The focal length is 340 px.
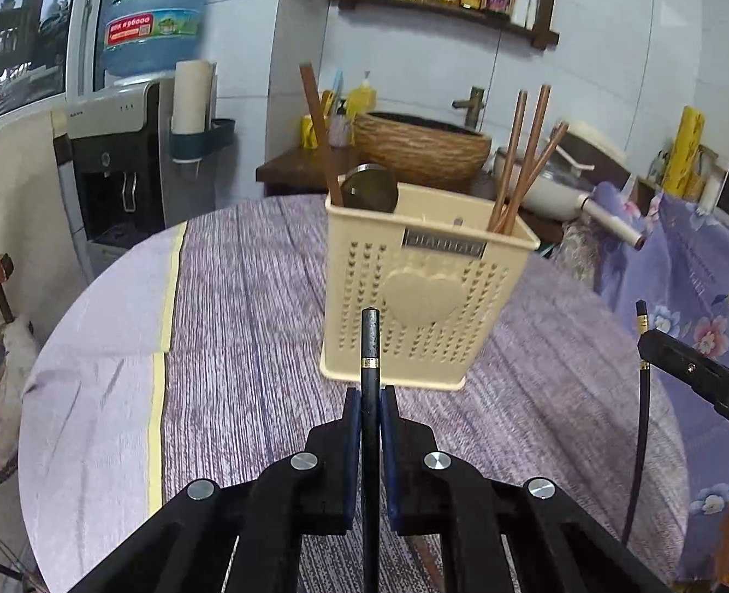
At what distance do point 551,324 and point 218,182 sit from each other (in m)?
0.912

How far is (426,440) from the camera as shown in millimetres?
87

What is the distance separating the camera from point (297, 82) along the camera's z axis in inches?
33.51

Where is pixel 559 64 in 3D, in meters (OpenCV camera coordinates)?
(0.674, -0.825, 0.815)

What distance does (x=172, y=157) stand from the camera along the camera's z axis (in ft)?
2.041

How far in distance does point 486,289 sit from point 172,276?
0.354 metres

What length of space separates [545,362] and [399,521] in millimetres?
335

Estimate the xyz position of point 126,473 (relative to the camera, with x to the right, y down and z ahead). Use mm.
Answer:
(-176, 127, 174)

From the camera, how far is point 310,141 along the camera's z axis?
98.4 cm

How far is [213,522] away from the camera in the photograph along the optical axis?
57mm

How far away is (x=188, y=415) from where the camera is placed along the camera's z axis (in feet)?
0.746

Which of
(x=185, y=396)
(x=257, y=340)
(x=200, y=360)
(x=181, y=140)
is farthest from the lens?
(x=181, y=140)

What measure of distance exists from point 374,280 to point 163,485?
8.29 inches

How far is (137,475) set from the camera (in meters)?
0.176

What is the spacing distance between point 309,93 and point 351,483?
18.2 centimetres

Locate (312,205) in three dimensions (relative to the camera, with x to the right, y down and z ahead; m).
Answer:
(-0.094, -0.165, 0.584)

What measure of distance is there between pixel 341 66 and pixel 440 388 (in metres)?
1.134

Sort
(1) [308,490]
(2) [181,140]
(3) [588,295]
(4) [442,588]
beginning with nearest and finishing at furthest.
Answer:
(1) [308,490]
(4) [442,588]
(3) [588,295]
(2) [181,140]

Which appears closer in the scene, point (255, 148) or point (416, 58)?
point (255, 148)

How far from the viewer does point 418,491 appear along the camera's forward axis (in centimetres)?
6.9

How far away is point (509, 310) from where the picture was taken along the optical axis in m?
0.401

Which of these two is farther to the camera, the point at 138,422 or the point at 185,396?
the point at 185,396
